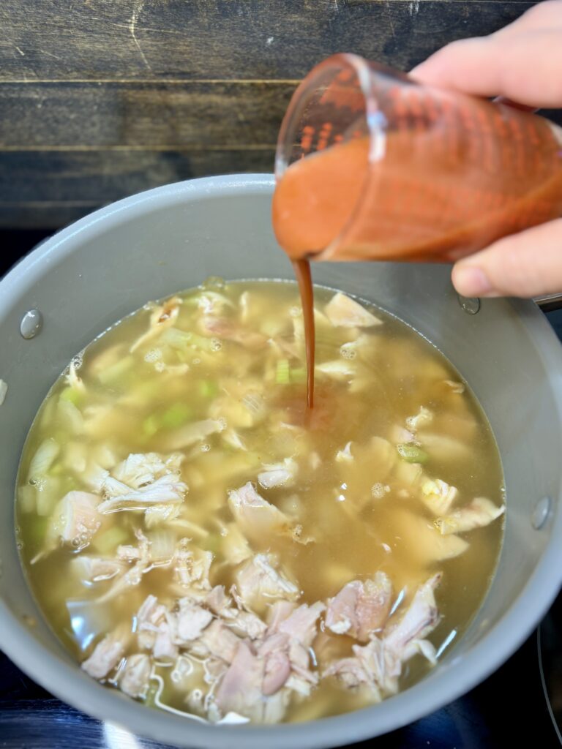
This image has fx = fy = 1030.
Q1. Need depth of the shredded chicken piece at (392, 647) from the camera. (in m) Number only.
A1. 0.455

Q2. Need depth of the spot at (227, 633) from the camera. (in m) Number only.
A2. 0.453

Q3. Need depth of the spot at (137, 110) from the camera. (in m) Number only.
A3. 0.597

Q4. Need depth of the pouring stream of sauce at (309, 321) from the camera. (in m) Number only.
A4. 0.486

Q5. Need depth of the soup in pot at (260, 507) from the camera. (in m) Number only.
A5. 0.498

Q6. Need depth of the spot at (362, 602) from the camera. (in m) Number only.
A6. 0.469

